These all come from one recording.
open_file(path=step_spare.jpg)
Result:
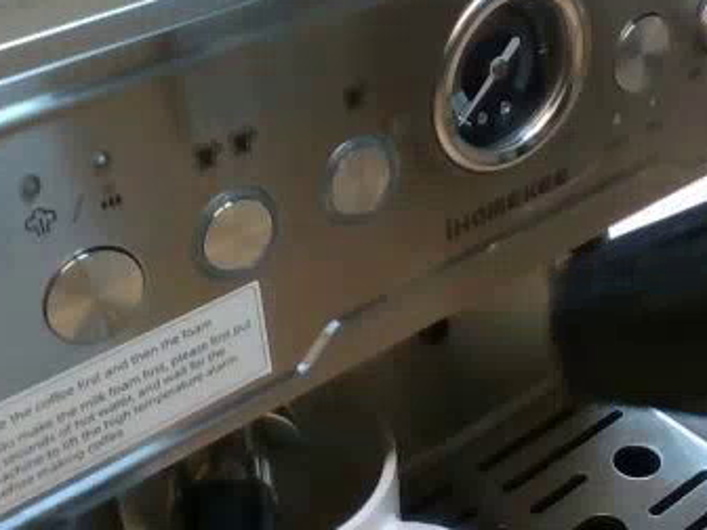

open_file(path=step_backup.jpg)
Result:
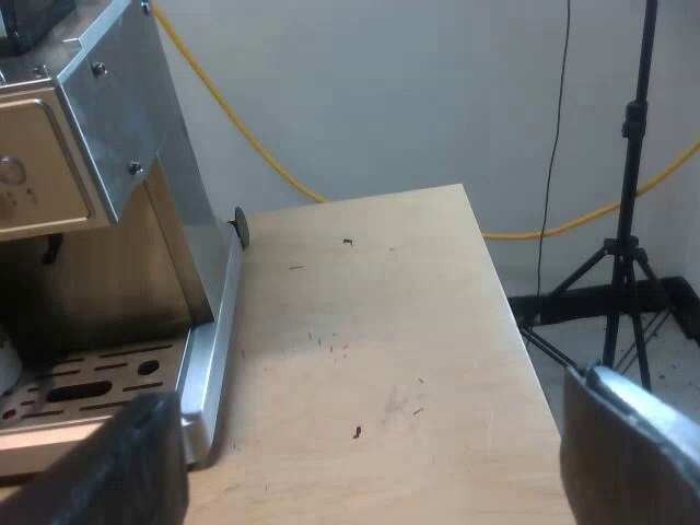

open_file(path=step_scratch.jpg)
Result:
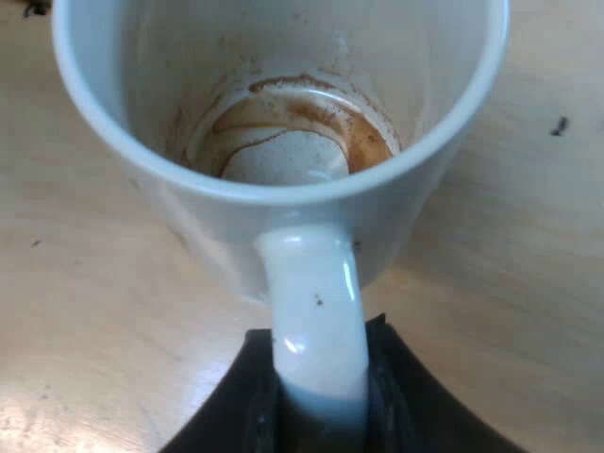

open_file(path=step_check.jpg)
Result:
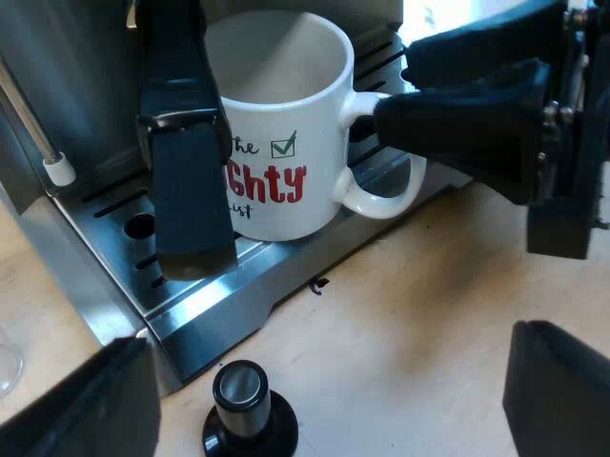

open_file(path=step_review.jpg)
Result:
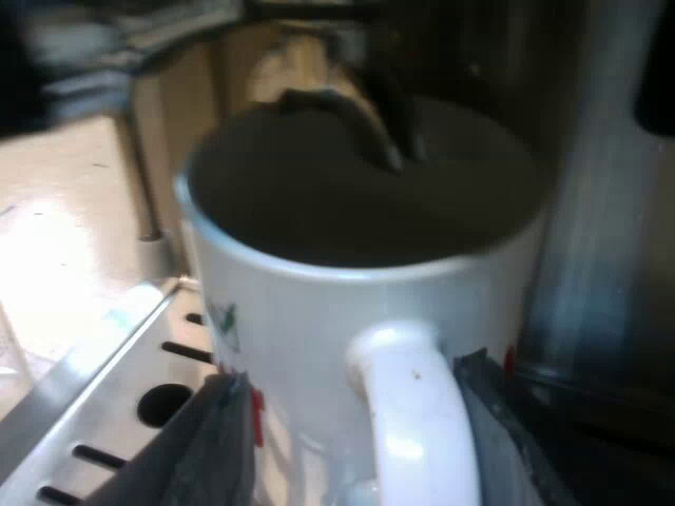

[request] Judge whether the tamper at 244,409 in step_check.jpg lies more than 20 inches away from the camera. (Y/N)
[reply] N
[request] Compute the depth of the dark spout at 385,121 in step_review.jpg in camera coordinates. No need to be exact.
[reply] roughly 5 inches
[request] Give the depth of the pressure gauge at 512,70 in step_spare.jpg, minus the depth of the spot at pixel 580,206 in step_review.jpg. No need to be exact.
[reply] 4 inches
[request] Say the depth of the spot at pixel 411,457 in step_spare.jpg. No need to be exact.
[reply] roughly 20 inches
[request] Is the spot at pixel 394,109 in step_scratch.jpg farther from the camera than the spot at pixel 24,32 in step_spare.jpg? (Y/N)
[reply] N
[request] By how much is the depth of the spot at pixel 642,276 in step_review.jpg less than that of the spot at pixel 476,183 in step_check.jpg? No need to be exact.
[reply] 10 inches
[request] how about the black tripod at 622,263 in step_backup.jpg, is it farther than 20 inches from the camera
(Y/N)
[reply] Y
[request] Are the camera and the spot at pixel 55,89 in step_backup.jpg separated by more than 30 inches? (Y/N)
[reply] N
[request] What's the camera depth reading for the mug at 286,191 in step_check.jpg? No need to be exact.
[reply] roughly 11 inches
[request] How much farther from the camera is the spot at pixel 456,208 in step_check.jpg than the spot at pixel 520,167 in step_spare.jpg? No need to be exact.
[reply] 5 inches
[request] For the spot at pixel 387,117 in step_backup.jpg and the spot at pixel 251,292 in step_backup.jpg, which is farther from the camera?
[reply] the spot at pixel 387,117 in step_backup.jpg
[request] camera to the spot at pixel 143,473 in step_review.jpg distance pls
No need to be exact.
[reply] roughly 3 inches
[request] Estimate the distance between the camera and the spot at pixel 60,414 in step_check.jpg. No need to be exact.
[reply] roughly 3 inches
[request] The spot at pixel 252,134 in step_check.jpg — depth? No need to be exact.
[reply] roughly 10 inches
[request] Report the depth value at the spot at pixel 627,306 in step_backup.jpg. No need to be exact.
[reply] roughly 57 inches
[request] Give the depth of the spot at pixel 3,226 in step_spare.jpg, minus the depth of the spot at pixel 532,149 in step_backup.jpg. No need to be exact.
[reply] -42 inches
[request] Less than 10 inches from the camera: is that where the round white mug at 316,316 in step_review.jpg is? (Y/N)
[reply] Y
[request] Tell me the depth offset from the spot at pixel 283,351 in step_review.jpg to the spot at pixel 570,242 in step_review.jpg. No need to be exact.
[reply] roughly 2 inches
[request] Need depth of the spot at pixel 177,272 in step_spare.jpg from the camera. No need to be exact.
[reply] roughly 10 inches
